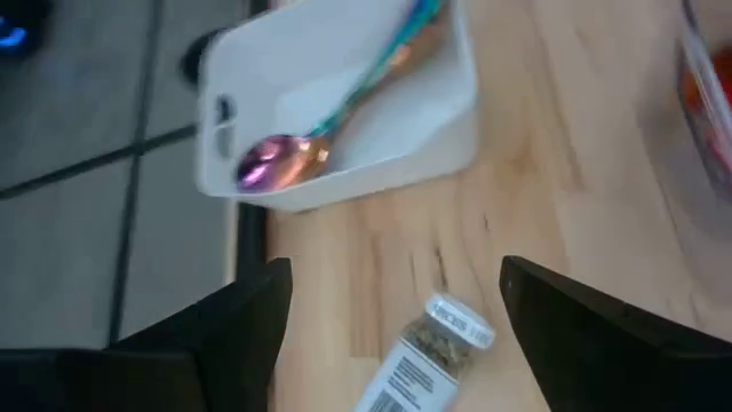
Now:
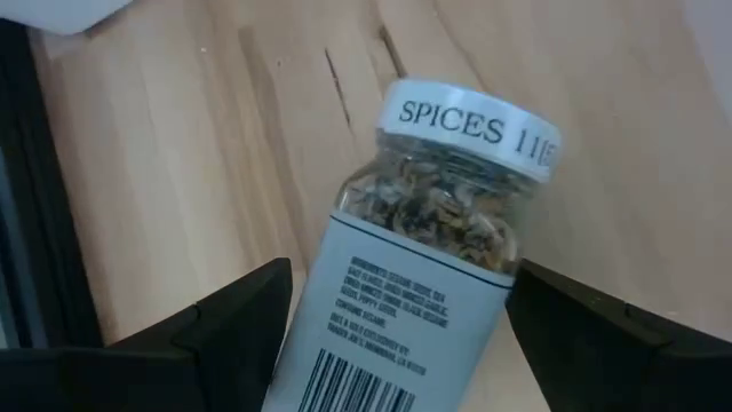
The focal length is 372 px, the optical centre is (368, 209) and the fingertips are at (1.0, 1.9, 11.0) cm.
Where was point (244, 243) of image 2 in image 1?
[352, 341]
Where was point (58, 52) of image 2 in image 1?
[280, 218]
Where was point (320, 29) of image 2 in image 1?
[410, 242]
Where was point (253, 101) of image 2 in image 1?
[370, 267]
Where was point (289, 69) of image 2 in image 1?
[391, 257]
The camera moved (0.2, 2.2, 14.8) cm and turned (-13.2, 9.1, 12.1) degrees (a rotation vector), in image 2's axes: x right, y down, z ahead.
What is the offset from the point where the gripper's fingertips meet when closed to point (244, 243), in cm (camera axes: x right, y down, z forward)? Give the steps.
Match in image 1: (352, 341)
Lens distortion: small
With the camera's turn undone = (352, 341) rotated by (13.2, -9.1, -12.1) degrees = (313, 258)
Shift in x = 313 − 244 = 69 px
Pixels from centre = 313 − 368 = -55 px
Depth = (focal length × move right − pixels from centre × move ahead) / shift = (372 × 0.2 − (-55) × 14.8) / 69 = (74.4 − (-814)) / 69 = 888.4 / 69 = 12.9 cm
Right of the camera = (x − centre x) × depth / focal length = (244 − 368) × 12.9 / 372 = -4.3 cm
Down from the camera = (y − centre y) × depth / focal length = (243 − 209) × 12.9 / 372 = 1.2 cm
From the fingertips = (right, down, depth) − fingertips = (-4.3, 1.2, 12.9) − (1.0, 1.9, 11.0) = (-5.3, -0.7, 1.9) cm
If I closed now, would that point be between the fingertips? no
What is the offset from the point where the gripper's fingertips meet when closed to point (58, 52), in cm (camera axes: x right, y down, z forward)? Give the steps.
Match in image 1: (280, 218)
Lens distortion: small
With the camera's turn undone = (280, 218) rotated by (13.2, -9.1, -12.1) degrees = (208, 156)
Shift in x = 208 − 58 = 150 px
Pixels from centre = 208 − 368 = -160 px
Depth = (focal length × move right − pixels from centre × move ahead) / shift = (372 × 0.2 − (-160) × 14.8) / 150 = (74.4 − (-2368)) / 150 = 2442.4 / 150 = 16.3 cm
Right of the camera ≈ -13.8 cm
Down from the camera ≈ -7.0 cm
From the fingertips = (right, down, depth) − fingertips = (-13.8, -7.0, 16.3) − (1.0, 1.9, 11.0) = (-14.8, -8.9, 5.3) cm
If I closed now, would that point be between the fingertips? no
